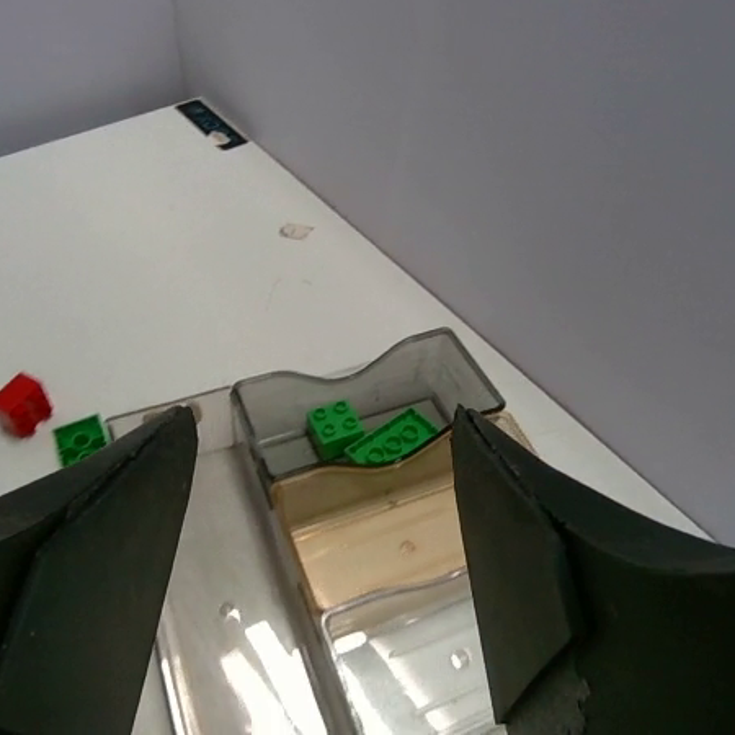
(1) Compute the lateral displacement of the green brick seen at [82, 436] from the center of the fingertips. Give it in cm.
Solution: 17.5 centimetres left
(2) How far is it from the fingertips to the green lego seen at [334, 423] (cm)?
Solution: 29.8 centimetres
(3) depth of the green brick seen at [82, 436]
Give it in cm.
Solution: 42.9 centimetres
